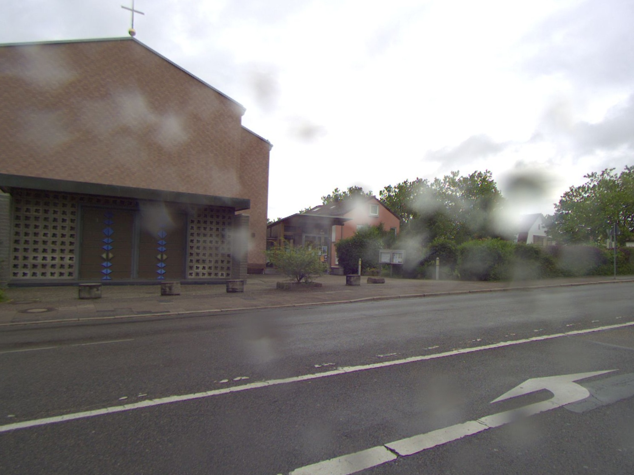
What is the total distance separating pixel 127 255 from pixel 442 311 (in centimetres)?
1459

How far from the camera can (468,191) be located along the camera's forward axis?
62.5 metres

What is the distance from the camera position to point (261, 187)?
2862 centimetres

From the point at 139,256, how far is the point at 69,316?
9.78 metres

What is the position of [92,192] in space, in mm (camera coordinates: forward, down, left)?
(17886, -1816, 9416)

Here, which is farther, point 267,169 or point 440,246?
point 267,169

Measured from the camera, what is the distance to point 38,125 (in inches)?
791

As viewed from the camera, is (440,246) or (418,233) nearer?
(440,246)

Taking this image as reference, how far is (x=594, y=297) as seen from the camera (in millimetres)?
12213

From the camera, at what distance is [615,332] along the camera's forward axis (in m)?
7.15

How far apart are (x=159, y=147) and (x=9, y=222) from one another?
27.3ft

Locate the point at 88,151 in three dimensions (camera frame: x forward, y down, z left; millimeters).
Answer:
(21118, -4099, 11264)

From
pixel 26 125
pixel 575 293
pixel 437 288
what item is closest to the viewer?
pixel 575 293

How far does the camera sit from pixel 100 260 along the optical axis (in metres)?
18.2

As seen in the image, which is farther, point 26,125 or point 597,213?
point 597,213

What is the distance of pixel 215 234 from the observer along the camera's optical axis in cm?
2066

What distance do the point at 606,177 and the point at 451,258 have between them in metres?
38.1

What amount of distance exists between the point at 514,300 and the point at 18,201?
59.6ft

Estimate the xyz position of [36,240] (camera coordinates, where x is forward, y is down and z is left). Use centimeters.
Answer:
(1692, 10, 1110)

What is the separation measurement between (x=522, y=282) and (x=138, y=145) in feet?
65.8

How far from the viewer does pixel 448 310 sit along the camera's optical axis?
9.71m

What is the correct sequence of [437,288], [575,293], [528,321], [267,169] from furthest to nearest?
1. [267,169]
2. [437,288]
3. [575,293]
4. [528,321]

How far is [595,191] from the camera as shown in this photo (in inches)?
1970
